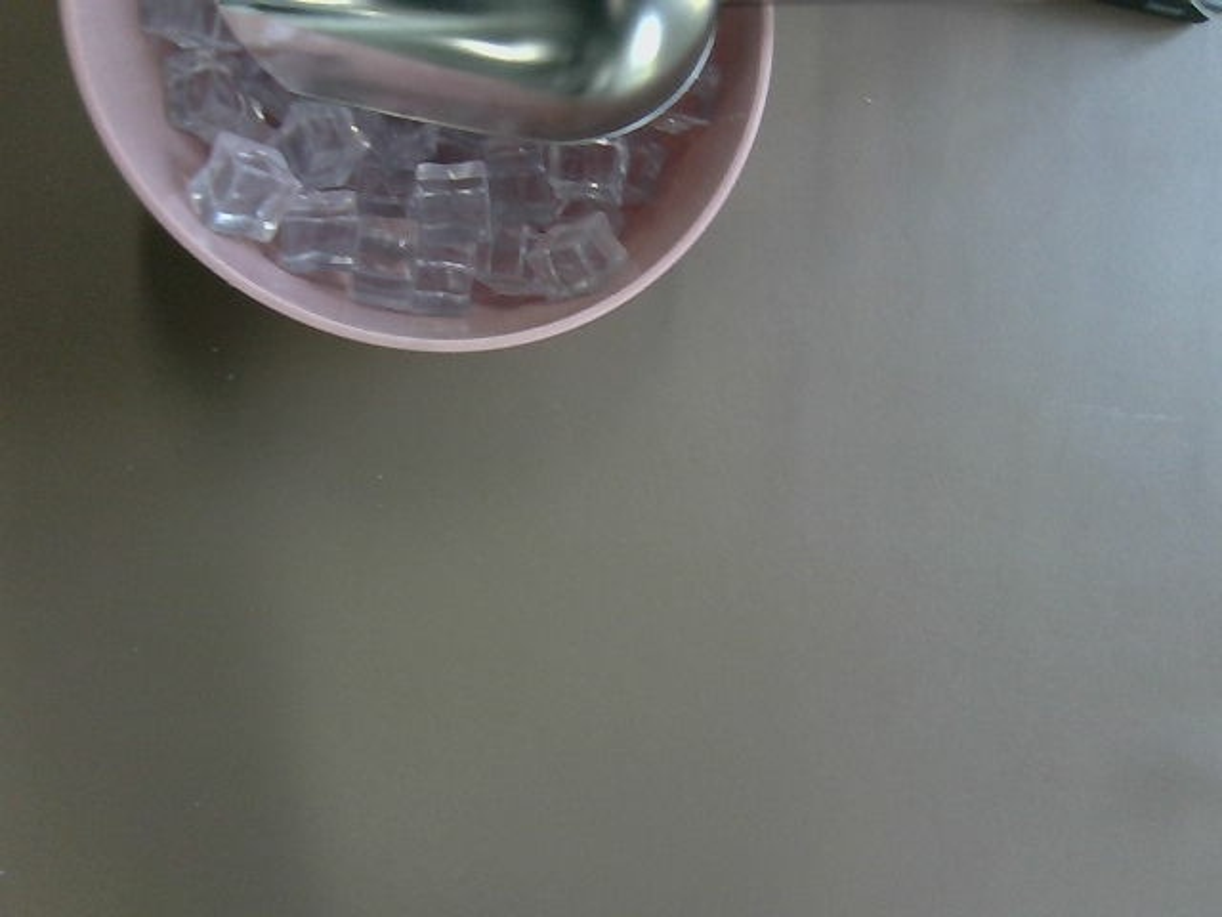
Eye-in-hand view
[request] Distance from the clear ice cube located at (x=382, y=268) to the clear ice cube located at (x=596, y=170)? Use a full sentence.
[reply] Measured point to point, the clear ice cube located at (x=596, y=170) and the clear ice cube located at (x=382, y=268) are 7.8 cm apart.
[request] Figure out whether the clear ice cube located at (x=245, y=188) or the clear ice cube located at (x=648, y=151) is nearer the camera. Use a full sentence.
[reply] Looking at the clear ice cube located at (x=648, y=151) and the clear ice cube located at (x=245, y=188), what sits nearer the lens is the clear ice cube located at (x=245, y=188).
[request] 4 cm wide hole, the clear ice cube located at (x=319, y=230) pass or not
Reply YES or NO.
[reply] YES
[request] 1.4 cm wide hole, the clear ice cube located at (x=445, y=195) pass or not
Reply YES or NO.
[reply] NO
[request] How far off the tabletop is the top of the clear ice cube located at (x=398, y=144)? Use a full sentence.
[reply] The top of the clear ice cube located at (x=398, y=144) is 6.0 cm above the tabletop.
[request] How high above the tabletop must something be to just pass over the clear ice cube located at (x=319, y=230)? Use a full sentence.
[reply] Measured up from the tabletop, the highest point of the clear ice cube located at (x=319, y=230) is at 6.0 cm.
